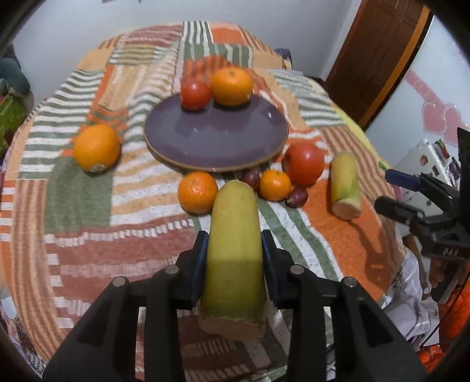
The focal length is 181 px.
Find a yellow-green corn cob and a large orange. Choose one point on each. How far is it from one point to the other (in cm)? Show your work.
Yellow-green corn cob: at (235, 249), depth: about 9.5 cm
Large orange: at (97, 146), depth: about 15.8 cm
Gap across the image: about 17.8 cm
Depth gap = 15.8 - 9.5 = 6.3 cm
Straight-line distance = sqrt(gap across the image^2 + depth gap^2) = sqrt(17.8^2 + 6.3^2) = 18.9 cm
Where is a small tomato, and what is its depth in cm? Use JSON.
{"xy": [196, 94], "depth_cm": 23.1}
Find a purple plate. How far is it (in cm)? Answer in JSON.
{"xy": [216, 138], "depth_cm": 22.3}
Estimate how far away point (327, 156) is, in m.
0.247
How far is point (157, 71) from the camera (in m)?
0.274
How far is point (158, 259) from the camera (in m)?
0.132
